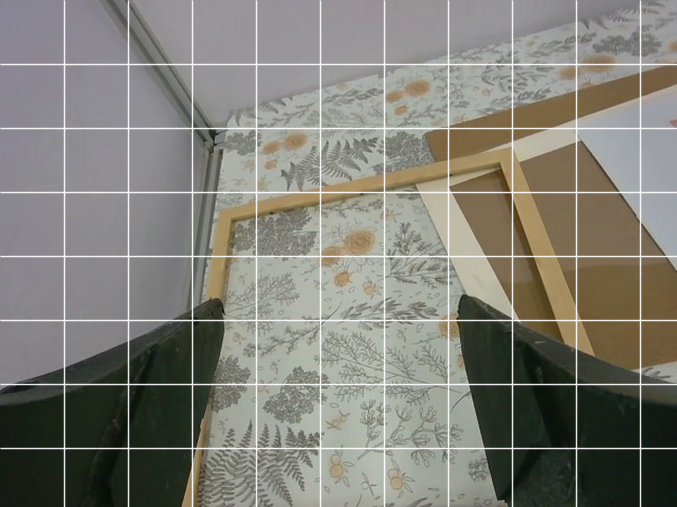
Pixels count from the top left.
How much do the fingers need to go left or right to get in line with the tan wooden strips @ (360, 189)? 2.4 cm to the right
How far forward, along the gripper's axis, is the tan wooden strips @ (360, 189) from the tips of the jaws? 34.6 cm
